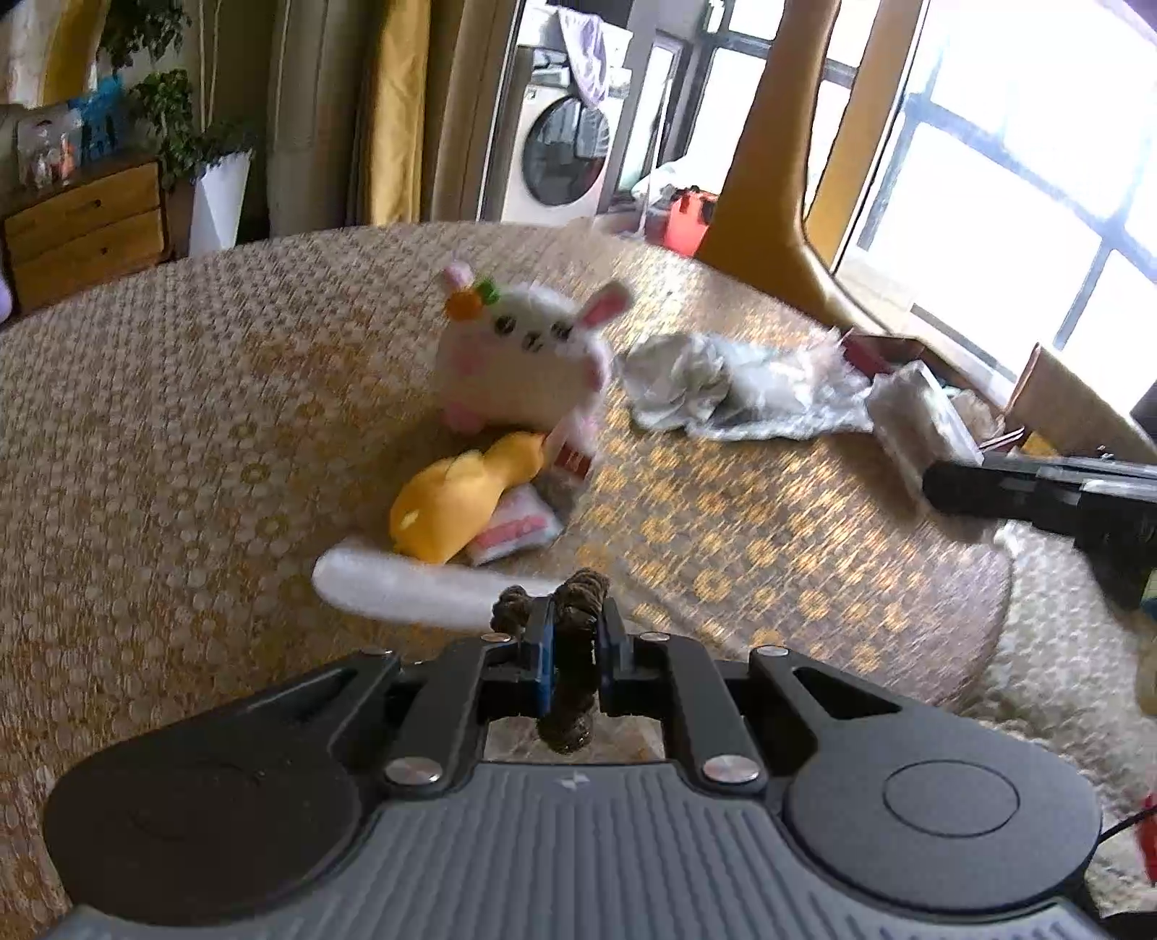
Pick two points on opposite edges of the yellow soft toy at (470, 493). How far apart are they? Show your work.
True size ≈ 3.9 cm
Endpoints: (440, 460), (491, 516)
Size in pixels = sqrt((491 - 440)^2 + (516 - 460)^2) = 76 px
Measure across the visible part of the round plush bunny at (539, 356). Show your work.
True size ≈ 10.3 cm
Endpoints: (439, 345), (610, 365)
Size in pixels = sqrt((610 - 439)^2 + (365 - 345)^2) = 172 px
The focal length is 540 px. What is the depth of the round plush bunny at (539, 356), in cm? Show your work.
Distance from the camera = focal length * true size / size in pixels = 540 * 10.3 / 172 = 32.3 cm
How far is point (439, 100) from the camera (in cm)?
132.3
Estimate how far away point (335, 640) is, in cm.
22.4
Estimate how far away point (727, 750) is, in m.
0.062
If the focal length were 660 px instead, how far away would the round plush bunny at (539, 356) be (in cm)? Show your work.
Distance from the camera = focal length * true size / size in pixels = 660 * 10.3 / 172 = 39.5 cm
